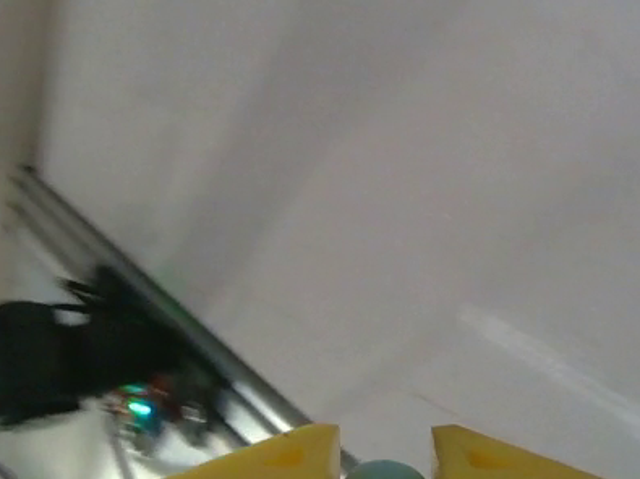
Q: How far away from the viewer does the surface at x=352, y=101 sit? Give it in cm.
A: approx. 37.6cm
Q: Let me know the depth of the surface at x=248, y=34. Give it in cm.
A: approx. 43.9cm
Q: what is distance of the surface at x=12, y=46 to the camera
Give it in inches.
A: approx. 26.7in
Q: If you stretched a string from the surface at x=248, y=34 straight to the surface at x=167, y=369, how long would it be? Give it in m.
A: approx. 0.269m
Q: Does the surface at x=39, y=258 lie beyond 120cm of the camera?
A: no
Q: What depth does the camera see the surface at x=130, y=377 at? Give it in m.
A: approx. 0.516m
